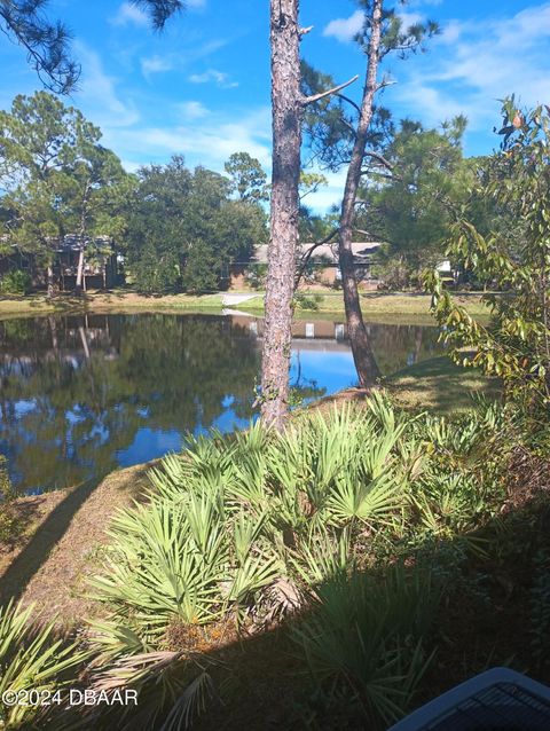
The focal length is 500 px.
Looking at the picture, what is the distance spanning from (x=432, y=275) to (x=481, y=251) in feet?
2.15

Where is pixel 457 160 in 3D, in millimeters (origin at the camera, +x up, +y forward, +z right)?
(6306, 15555, 5634)

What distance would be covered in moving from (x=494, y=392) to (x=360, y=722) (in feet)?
34.5

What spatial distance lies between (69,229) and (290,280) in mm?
43266

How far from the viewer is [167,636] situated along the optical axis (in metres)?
3.66

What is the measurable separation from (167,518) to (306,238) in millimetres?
16350

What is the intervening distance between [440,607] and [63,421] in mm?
12960

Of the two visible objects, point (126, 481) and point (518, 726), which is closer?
point (518, 726)

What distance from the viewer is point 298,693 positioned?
9.96ft

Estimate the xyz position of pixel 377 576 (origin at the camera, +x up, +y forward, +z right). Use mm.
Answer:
(-1665, 3973, 807)

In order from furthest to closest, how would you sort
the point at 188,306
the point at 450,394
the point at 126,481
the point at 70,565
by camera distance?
the point at 188,306
the point at 450,394
the point at 126,481
the point at 70,565

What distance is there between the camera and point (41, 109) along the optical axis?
148ft

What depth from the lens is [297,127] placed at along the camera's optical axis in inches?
326

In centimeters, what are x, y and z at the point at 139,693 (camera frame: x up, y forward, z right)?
(-212, 325, -88)

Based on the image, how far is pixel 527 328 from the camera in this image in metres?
4.72

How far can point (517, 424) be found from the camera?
4996mm

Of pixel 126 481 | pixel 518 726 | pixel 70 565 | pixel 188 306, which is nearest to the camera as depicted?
pixel 518 726

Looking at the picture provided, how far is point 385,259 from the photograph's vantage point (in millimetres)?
25062

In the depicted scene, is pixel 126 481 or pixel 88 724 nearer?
pixel 88 724

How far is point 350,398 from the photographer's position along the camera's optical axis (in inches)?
531

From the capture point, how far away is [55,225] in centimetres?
4278

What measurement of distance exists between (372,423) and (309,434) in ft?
2.51

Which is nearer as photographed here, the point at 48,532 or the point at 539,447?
the point at 539,447
